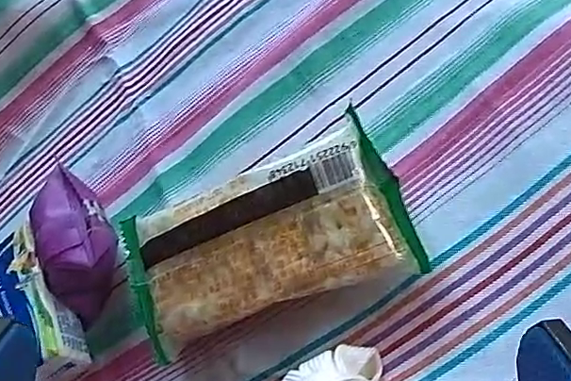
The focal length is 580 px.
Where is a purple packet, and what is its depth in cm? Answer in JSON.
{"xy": [73, 235], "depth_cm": 22.5}
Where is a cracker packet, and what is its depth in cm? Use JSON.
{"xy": [308, 223], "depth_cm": 18.5}
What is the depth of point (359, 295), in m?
0.190
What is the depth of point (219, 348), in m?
0.209
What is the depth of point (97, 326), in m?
0.243
